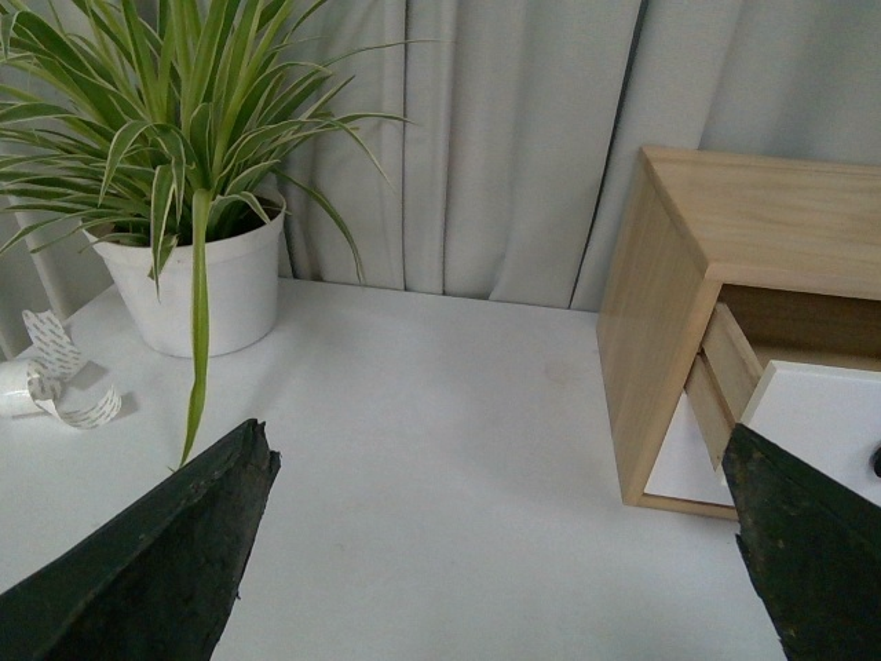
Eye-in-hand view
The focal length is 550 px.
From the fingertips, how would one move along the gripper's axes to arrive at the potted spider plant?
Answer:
195 mm to the left / 21 mm up / 370 mm forward.
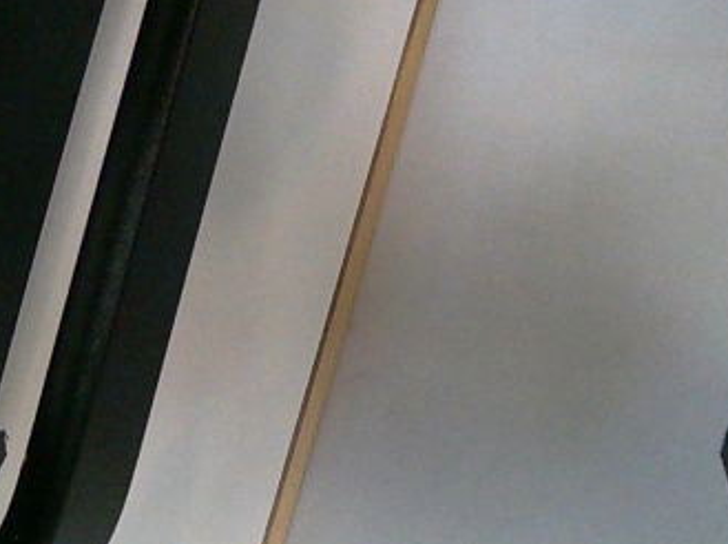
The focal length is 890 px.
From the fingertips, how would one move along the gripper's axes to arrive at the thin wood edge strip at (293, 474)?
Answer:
3 mm to the left / 106 mm down / 99 mm forward.
